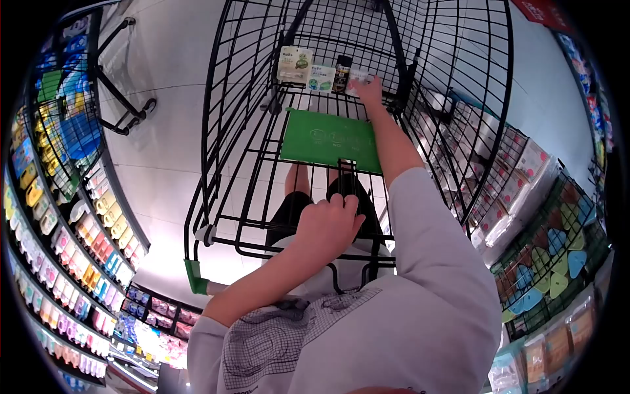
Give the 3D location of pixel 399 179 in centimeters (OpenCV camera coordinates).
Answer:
(13.1, -2.9, 29.0)

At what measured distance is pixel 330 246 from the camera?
0.251m

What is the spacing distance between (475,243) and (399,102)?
1.669 ft

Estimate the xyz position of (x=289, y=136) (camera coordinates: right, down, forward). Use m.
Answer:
(-0.049, -0.124, 0.394)

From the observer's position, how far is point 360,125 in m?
0.448

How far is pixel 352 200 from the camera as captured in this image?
29.2 centimetres

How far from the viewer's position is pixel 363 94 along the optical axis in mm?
446

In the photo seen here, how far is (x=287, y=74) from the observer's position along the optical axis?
0.506m

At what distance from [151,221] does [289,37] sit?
2.172 metres

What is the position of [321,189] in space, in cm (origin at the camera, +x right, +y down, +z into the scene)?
(2.5, -3.2, 71.3)

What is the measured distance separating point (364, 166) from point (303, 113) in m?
0.192

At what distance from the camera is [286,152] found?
1.233 ft

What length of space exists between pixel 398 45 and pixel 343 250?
679 millimetres

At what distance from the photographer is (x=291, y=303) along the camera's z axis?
0.260 meters

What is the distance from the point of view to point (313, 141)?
15.41 inches

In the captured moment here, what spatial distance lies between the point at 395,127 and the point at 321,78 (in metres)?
0.256

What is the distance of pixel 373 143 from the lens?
417 mm
